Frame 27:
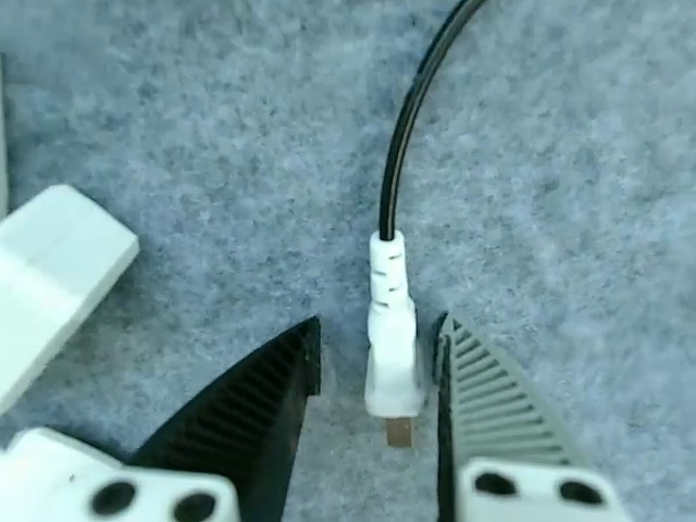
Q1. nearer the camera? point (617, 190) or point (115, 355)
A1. point (617, 190)

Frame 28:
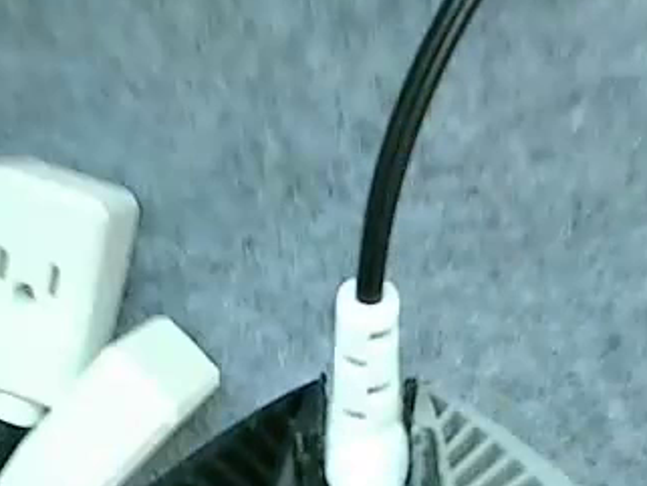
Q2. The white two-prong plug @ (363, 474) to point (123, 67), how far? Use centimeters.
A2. 12.1 cm

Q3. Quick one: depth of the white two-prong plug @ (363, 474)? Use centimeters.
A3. 11.7 cm

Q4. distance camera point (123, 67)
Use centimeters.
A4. 20.5 cm

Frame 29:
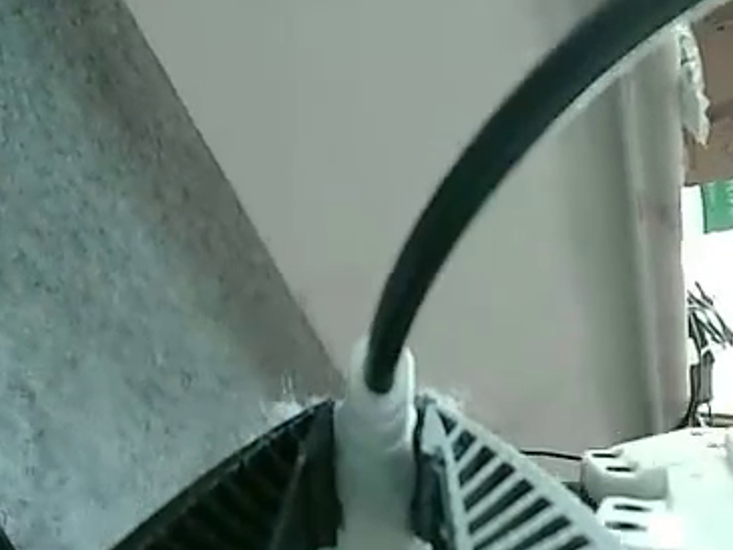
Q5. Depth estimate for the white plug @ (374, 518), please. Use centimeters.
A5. 12.2 cm

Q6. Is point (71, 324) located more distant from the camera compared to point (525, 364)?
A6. nope

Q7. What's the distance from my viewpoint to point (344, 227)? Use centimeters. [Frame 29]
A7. 64.2 cm

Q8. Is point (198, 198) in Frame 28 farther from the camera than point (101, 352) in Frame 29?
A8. nope

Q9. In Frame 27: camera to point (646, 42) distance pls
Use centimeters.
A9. 9.3 cm

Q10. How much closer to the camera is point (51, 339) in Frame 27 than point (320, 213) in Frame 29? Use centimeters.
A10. 54.5 cm

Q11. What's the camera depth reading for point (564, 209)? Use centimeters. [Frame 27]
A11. 10.9 cm

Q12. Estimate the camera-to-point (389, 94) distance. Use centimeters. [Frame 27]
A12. 9.6 cm

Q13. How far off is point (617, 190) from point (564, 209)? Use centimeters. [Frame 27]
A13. 1.1 cm

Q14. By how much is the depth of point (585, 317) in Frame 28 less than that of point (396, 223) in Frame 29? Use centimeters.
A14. 44.1 cm

